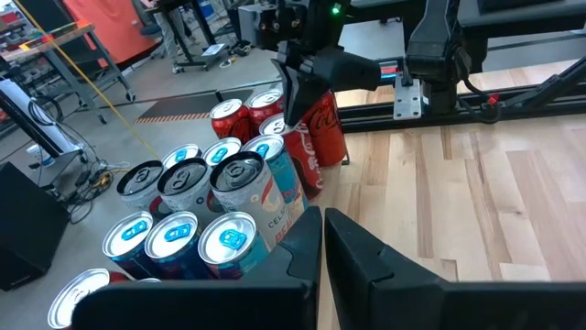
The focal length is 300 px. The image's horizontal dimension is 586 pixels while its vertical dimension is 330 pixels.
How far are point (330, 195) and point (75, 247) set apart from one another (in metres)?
2.26

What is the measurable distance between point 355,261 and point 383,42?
3.29m

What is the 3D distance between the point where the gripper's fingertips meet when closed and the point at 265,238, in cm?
19.1

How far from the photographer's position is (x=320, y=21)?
0.30 metres

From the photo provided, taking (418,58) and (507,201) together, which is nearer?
(507,201)

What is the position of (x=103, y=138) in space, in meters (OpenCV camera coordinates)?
(-2.147, -0.322, 3.278)

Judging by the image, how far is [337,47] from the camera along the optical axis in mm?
322

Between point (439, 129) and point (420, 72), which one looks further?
point (439, 129)

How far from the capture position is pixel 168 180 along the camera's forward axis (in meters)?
0.30

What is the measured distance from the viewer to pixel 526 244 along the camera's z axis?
344 mm

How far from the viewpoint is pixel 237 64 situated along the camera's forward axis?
3.84 m

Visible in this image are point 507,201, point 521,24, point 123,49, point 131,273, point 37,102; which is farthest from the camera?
point 123,49

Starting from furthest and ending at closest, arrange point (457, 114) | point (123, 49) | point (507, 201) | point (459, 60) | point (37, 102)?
point (123, 49)
point (37, 102)
point (457, 114)
point (459, 60)
point (507, 201)

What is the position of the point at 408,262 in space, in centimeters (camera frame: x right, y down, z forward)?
(2.5, 2.1, 6.5)

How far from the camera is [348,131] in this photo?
0.61m

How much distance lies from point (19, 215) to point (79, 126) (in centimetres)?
234.9

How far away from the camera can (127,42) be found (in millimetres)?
4440

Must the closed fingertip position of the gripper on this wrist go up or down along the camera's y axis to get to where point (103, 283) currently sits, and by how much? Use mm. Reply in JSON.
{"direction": "down", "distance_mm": 84}

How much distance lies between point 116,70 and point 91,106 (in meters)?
0.64

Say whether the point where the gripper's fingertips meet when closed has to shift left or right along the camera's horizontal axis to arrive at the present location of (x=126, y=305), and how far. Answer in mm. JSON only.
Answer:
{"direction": "left", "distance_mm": 30}

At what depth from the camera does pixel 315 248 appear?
0.07m

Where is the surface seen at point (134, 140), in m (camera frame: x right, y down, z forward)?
(-1.646, -0.276, 3.005)

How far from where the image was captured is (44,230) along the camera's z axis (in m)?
2.01

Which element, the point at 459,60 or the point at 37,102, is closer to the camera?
the point at 459,60

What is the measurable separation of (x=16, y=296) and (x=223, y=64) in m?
3.19

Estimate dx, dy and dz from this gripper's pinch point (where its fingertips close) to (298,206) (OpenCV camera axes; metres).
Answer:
(-0.007, 0.027, 0.246)

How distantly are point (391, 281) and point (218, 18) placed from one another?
518.2 cm
